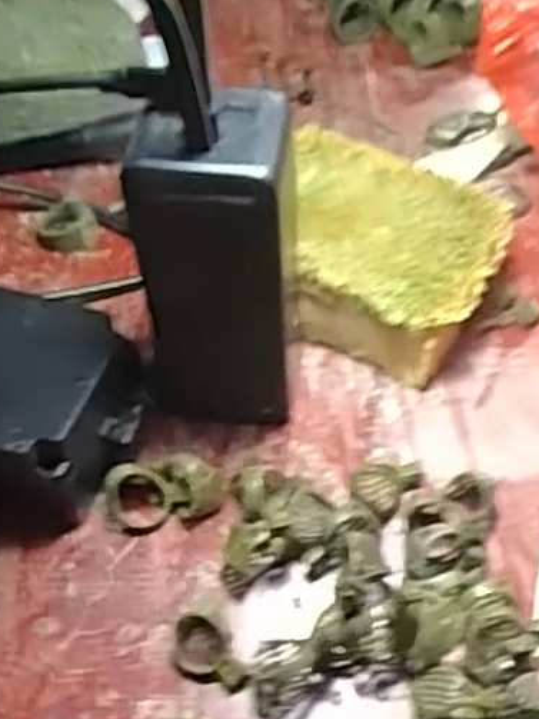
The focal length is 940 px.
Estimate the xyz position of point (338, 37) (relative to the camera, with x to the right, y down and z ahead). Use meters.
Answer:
(0.044, -0.198, 0.607)

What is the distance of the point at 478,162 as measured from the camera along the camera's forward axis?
523 mm

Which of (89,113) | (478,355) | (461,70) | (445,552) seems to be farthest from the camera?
(461,70)

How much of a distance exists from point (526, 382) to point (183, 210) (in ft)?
0.601

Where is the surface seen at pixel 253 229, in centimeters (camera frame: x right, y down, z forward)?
(-0.5, -4.4, 33.0)

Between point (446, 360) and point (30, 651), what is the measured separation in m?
0.220

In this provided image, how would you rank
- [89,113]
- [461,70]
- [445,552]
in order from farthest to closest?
[461,70], [89,113], [445,552]

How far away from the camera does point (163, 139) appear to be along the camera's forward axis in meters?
0.323

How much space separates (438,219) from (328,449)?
0.117 meters

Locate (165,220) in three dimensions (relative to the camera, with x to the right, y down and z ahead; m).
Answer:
(-0.036, -0.048, 0.340)

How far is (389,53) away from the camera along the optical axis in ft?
1.951

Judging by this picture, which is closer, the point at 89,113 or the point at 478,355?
the point at 478,355

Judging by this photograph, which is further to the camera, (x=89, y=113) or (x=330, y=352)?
(x=89, y=113)

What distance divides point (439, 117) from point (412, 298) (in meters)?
0.188

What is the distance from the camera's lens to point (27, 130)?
20.47 inches

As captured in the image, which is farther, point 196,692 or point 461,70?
point 461,70

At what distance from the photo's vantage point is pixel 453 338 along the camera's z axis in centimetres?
43.8

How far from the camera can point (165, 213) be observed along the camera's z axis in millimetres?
336

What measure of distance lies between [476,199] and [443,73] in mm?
177

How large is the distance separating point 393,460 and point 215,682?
0.391 ft

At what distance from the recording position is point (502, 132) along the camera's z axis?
0.525 metres

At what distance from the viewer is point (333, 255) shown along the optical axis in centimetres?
41.3

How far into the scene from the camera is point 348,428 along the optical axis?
40.8cm
